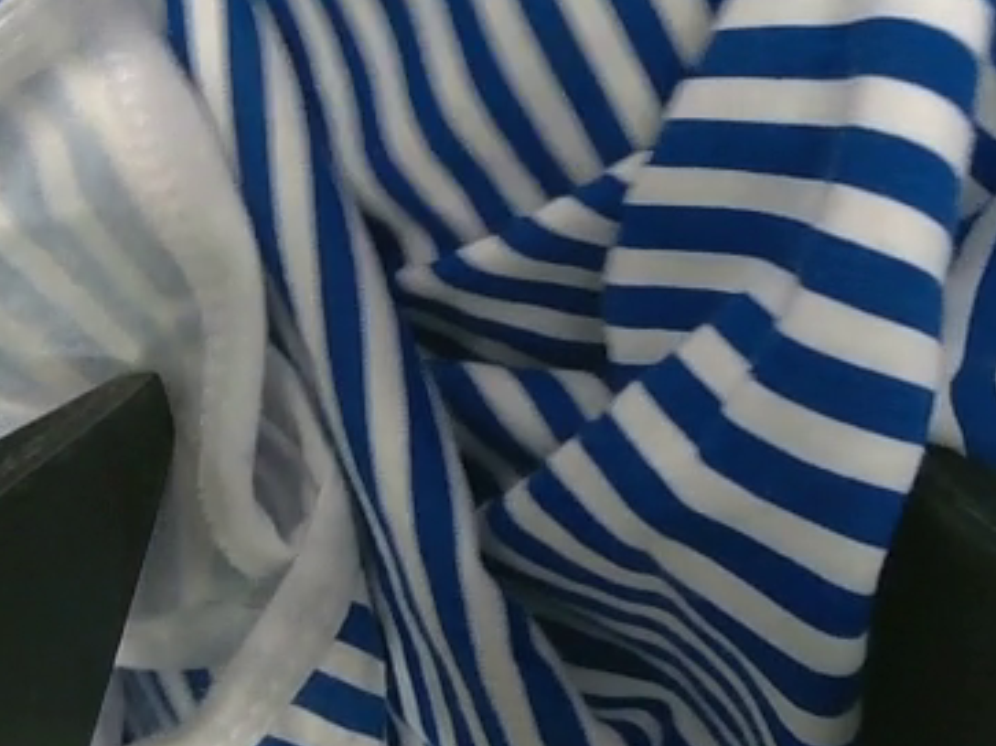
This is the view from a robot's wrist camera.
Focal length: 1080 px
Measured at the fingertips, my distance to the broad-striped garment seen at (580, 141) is 1.7 inches.
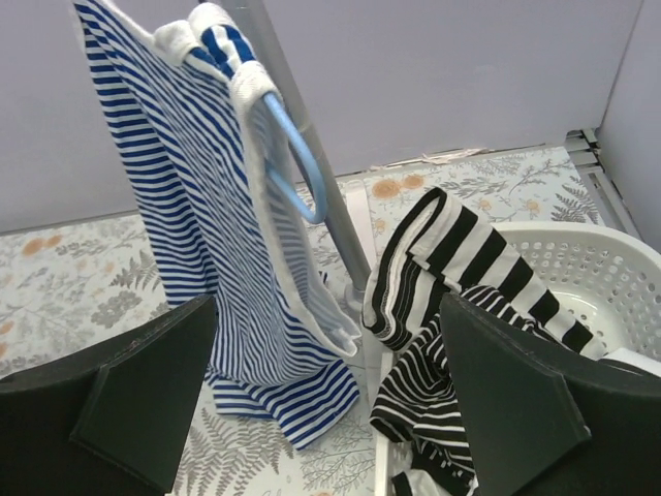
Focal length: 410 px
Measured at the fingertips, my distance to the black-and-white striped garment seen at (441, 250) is 10.2 inches.
